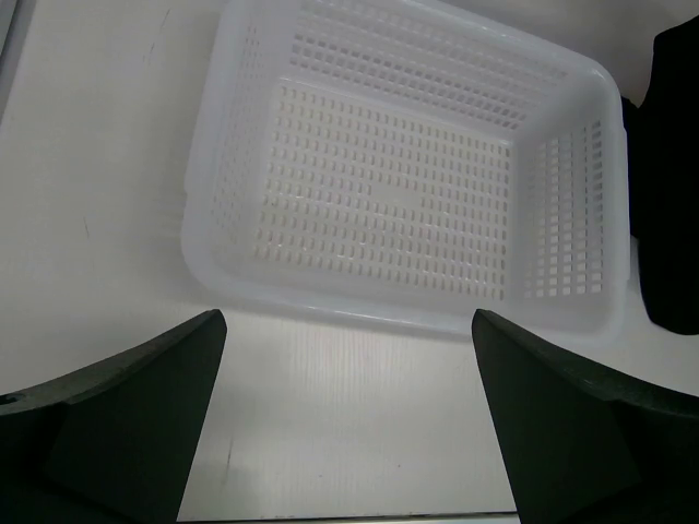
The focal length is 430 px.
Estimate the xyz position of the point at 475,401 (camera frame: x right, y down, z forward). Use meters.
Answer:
(0.118, 0.127, 0.409)

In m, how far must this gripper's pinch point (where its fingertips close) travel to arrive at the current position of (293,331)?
0.232

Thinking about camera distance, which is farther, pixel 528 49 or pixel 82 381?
pixel 528 49

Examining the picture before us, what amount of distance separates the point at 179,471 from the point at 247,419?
0.825 feet

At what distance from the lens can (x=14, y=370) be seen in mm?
313

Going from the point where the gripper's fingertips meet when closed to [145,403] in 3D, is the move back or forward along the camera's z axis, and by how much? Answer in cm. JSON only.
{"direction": "back", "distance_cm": 5.5}

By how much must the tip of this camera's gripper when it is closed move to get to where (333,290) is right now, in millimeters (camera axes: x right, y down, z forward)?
(-15, 3, 235)

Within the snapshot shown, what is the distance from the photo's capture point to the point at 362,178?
41.1 centimetres

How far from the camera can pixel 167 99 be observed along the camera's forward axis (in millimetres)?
376

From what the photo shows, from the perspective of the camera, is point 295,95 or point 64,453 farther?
point 295,95

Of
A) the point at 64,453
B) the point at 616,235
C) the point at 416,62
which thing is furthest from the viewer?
the point at 416,62

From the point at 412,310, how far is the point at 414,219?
0.481 ft

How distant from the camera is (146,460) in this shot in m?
0.095

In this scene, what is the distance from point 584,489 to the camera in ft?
0.259

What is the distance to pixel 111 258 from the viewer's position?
34.3 cm

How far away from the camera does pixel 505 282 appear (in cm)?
43.9

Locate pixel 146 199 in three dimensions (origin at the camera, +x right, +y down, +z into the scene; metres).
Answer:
(-0.172, -0.058, 0.357)

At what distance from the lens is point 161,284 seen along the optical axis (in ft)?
1.149

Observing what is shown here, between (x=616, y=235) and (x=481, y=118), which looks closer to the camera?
(x=616, y=235)

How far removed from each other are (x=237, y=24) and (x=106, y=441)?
299mm

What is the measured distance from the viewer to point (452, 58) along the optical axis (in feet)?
1.263

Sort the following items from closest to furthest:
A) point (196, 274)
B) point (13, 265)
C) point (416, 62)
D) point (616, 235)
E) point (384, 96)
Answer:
point (196, 274), point (13, 265), point (616, 235), point (416, 62), point (384, 96)

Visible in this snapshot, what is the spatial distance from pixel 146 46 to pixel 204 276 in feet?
0.827

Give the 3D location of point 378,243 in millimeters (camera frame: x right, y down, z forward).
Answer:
(25, -23, 405)

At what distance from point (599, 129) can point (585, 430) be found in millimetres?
396

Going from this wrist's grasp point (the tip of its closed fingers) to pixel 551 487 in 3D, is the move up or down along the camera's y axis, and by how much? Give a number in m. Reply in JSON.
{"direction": "down", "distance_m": 0.031}

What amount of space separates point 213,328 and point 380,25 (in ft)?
1.053
